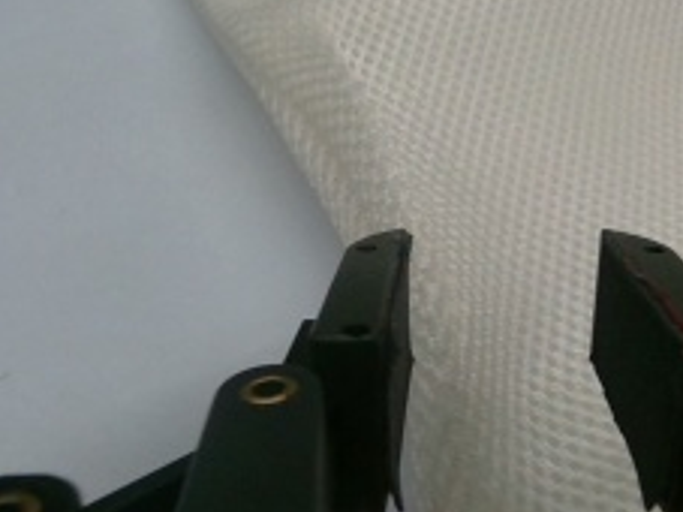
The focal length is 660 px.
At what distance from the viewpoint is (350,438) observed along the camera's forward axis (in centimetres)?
7.7

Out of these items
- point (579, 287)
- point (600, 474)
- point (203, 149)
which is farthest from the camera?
point (203, 149)

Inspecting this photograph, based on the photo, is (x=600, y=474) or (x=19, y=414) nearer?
(x=600, y=474)

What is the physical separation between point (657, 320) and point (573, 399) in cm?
6.2

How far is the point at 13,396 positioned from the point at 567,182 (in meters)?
0.145

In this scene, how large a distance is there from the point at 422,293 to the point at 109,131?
0.361 feet

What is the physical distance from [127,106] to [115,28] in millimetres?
37

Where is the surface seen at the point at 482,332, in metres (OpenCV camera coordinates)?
(0.033, 0.018, 0.148)

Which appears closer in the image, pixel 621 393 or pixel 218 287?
pixel 621 393

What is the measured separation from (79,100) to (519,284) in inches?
5.68

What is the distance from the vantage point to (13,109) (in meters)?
0.212

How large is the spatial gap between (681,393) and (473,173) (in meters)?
0.111

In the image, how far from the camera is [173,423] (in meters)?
0.154

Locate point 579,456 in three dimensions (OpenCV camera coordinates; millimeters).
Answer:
(46, 39, 122)

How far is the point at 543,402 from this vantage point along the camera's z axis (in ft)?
0.436

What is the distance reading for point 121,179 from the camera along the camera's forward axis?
19.4 cm

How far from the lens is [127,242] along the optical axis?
7.16 inches

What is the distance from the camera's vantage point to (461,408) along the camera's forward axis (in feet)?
0.435

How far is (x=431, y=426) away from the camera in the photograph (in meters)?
0.129

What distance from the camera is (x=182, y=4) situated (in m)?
0.233

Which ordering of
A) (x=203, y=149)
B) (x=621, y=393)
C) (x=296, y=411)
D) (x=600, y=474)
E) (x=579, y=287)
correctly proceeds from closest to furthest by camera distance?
(x=296, y=411) < (x=621, y=393) < (x=600, y=474) < (x=579, y=287) < (x=203, y=149)

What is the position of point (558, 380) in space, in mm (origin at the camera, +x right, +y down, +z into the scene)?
(47, 27, 138)

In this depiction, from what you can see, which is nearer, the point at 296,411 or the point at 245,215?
the point at 296,411
